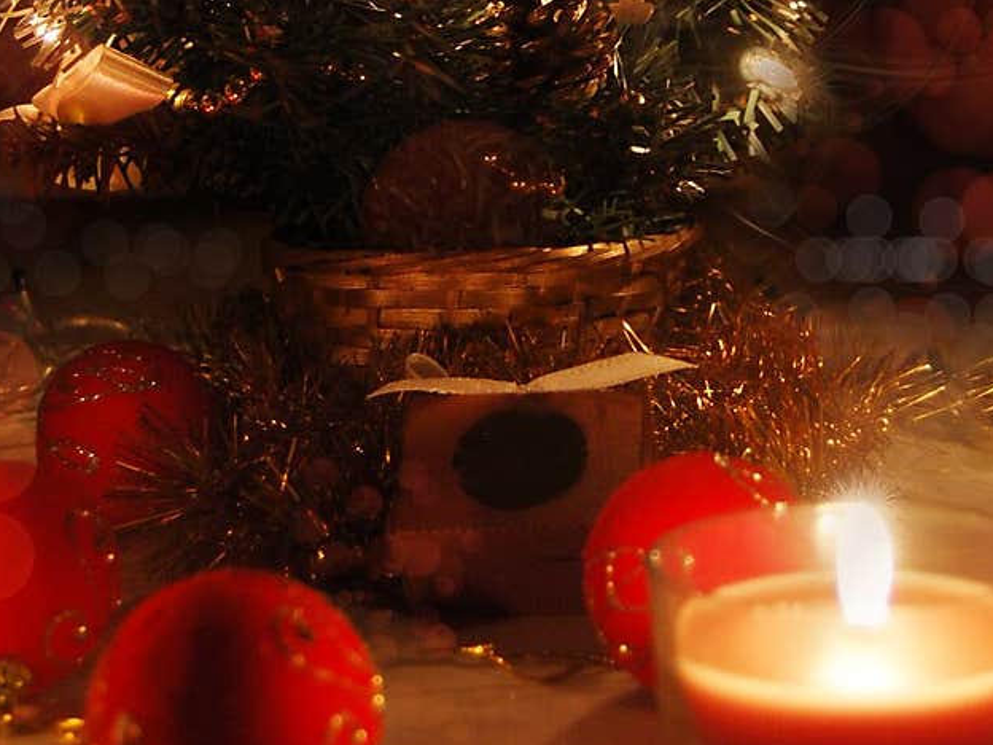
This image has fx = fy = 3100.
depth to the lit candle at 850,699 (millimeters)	567
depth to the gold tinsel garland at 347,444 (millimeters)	756
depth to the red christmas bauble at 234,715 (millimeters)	583
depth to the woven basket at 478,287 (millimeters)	771
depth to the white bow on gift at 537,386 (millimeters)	721
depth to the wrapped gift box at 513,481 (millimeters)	728
